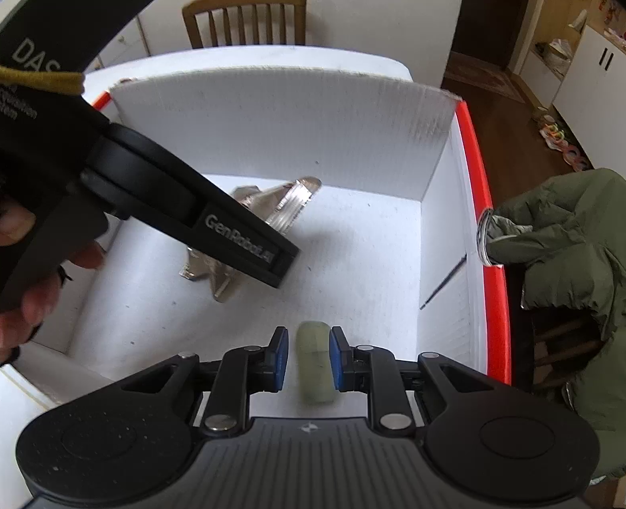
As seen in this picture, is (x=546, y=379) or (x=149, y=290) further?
(x=546, y=379)

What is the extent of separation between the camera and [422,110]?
0.172 metres

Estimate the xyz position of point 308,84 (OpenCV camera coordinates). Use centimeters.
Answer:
(-0.3, -11.2, 17.6)

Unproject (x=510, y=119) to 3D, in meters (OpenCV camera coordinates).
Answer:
(1.373, -0.947, 1.593)

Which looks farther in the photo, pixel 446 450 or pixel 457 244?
pixel 457 244

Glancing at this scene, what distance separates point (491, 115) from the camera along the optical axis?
1.592 meters

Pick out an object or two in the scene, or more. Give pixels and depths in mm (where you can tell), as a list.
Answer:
- pale green block [314, 362]: 178 mm
- green jacket [571, 268]

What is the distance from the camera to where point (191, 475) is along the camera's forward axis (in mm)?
38

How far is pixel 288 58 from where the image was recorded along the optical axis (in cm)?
39.3

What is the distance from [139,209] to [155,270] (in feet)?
0.563

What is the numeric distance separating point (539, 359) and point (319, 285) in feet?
1.835

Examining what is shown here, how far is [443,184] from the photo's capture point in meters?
0.185

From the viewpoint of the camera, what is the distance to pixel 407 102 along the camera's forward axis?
0.171m

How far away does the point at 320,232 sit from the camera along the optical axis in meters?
0.233

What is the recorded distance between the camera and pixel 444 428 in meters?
0.051

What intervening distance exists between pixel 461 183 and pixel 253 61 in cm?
39.9

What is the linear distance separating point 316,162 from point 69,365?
271mm

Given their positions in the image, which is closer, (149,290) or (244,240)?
(244,240)
